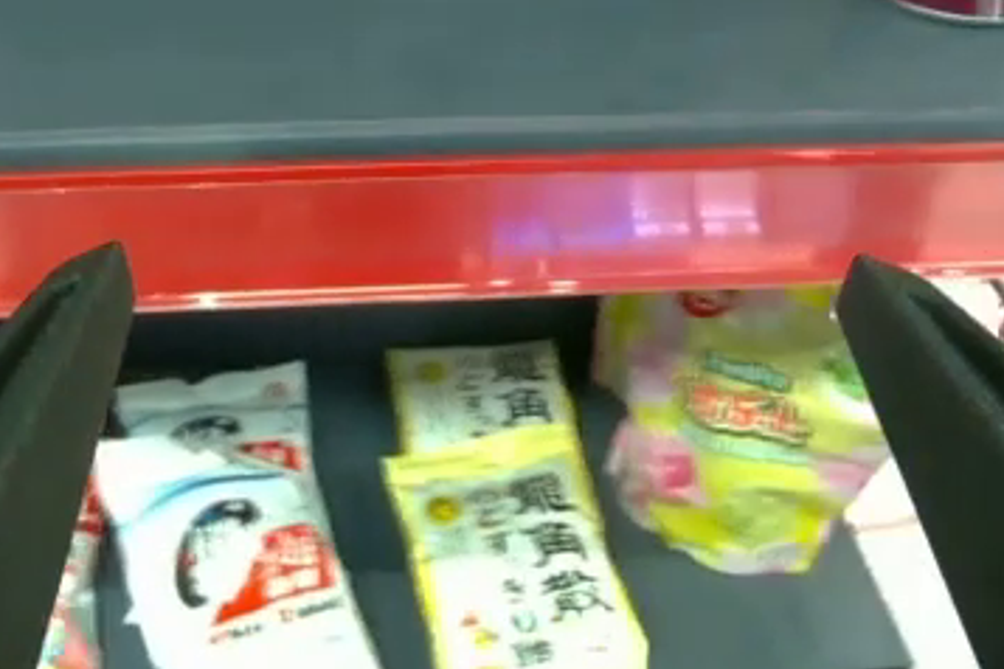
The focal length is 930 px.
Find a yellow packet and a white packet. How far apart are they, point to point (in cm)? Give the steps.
Yellow packet: at (532, 628), depth ≈ 55.8 cm
White packet: at (246, 616), depth ≈ 54.0 cm
Gap across the image ≈ 17.0 cm
Depth gap = 55.8 - 54.0 = 1.8 cm
Straight-line distance = √(gap across the image² + depth gap²) = √(17.0² + 1.8²) = 17.1 cm
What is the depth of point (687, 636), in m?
0.58
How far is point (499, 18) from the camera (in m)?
0.30
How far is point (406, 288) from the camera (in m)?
0.25
